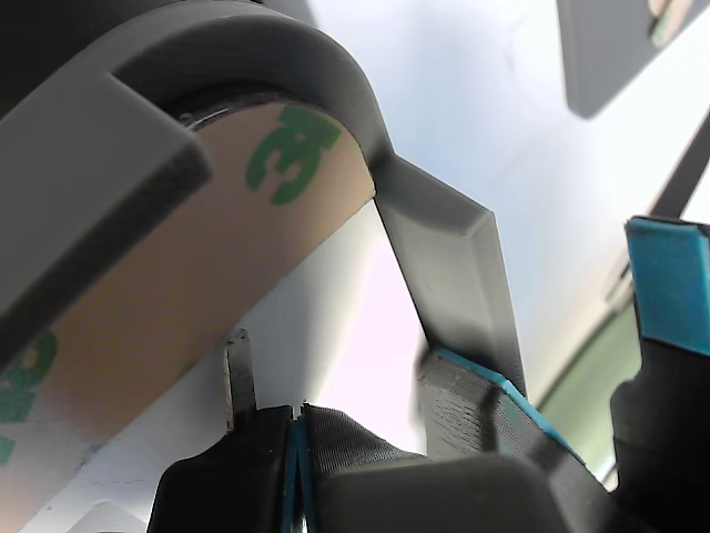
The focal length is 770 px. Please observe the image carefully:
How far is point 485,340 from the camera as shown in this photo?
0.136 meters

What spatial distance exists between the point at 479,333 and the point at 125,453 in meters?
0.065

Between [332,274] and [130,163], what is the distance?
0.054 m

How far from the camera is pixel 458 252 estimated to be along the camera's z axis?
0.115m

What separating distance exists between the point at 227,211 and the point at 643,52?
12.56 inches

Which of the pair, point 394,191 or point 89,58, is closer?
point 89,58

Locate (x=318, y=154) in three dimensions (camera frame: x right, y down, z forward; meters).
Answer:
(-0.007, -0.017, 0.102)

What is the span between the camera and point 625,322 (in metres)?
0.505

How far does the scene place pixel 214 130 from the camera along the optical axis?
8.7 centimetres

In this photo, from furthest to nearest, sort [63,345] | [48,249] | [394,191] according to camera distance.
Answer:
[394,191], [63,345], [48,249]

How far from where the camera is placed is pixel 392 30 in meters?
0.232

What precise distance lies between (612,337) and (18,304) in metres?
0.481

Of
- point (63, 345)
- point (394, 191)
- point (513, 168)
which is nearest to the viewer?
point (63, 345)

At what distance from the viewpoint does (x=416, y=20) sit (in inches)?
9.32

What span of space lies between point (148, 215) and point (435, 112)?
8.29 inches

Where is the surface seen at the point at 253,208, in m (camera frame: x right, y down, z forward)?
(-0.015, -0.010, 0.098)

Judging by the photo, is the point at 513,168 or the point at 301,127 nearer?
the point at 301,127

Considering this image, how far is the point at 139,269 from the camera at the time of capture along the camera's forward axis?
0.090 metres

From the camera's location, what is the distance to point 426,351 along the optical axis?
0.494 feet

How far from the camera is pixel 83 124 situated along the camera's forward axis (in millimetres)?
75

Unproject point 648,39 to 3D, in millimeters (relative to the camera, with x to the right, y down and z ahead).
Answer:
(143, -125, 346)

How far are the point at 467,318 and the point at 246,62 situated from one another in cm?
6.1

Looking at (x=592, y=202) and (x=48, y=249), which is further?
(x=592, y=202)
